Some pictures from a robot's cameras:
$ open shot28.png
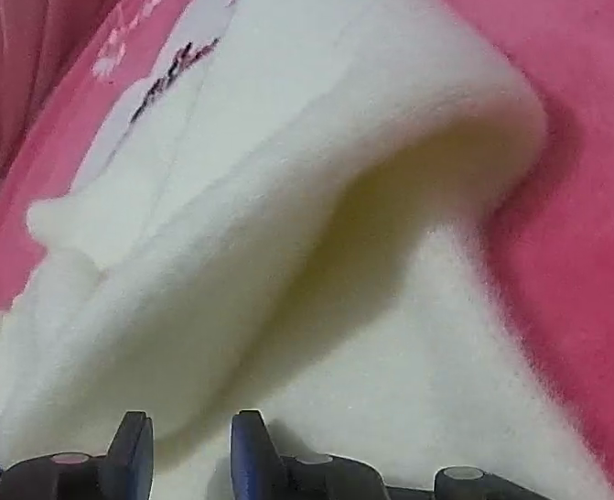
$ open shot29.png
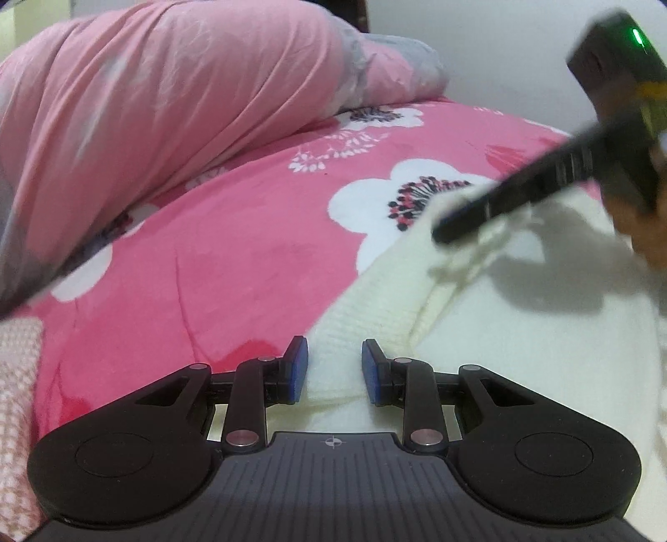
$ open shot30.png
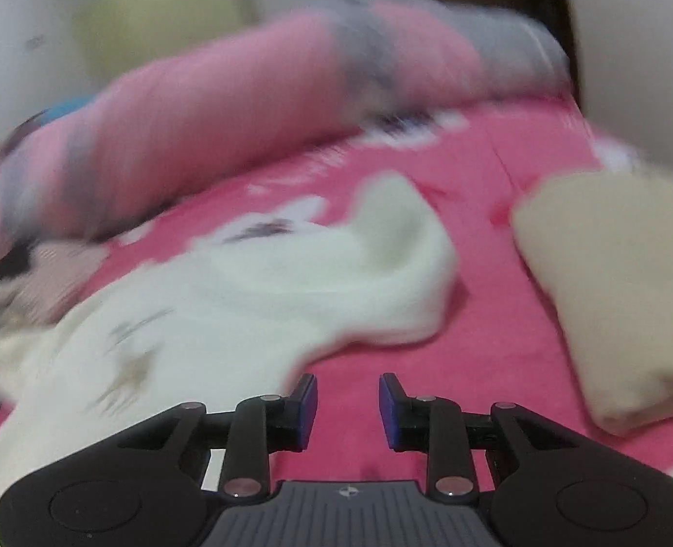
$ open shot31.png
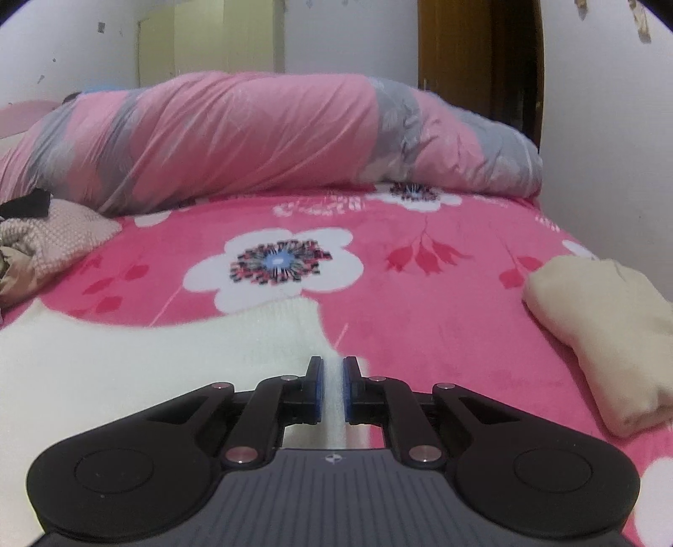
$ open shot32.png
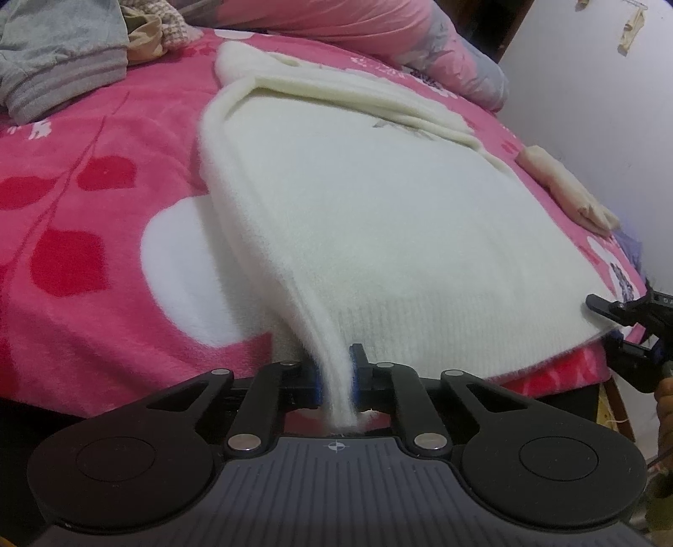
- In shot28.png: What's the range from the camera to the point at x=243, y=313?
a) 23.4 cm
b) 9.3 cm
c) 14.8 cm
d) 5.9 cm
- c
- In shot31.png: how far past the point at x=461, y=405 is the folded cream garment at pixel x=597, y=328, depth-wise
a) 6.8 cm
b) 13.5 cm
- b
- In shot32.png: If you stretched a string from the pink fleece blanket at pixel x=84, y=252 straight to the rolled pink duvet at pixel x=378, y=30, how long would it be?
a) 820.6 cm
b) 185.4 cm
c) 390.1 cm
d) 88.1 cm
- d
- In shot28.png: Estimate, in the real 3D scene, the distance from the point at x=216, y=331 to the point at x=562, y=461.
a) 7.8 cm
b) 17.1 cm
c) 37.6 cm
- a
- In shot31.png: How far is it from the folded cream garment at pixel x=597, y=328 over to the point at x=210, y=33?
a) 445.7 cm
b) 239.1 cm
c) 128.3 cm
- b
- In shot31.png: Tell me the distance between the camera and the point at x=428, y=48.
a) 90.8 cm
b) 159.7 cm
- b
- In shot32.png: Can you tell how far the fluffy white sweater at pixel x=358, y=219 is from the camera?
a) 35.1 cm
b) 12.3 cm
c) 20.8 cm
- c
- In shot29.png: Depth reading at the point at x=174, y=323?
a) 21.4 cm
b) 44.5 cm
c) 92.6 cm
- a
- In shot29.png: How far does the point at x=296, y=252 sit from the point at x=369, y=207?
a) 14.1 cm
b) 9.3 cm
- b
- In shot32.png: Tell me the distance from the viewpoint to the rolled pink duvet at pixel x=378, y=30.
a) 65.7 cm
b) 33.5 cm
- a
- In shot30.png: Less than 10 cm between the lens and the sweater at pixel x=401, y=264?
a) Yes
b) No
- b
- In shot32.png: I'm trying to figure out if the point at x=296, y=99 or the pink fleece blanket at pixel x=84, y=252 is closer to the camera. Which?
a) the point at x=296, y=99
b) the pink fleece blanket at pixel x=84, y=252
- b
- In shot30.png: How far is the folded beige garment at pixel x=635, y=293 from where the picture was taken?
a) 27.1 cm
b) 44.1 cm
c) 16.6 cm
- c
